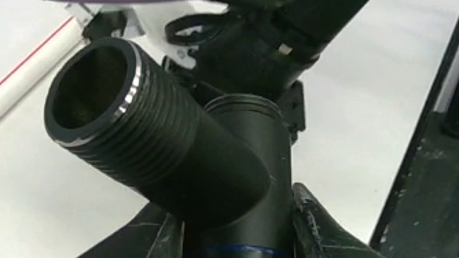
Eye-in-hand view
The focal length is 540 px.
1. Say the depth of the short stubby black cylinder at (114, 111). I need it in centimetres.
~7.7 cm
2. Quick check: width of the short stubby black cylinder at (114, 111), in centimetres?
~1.8 cm
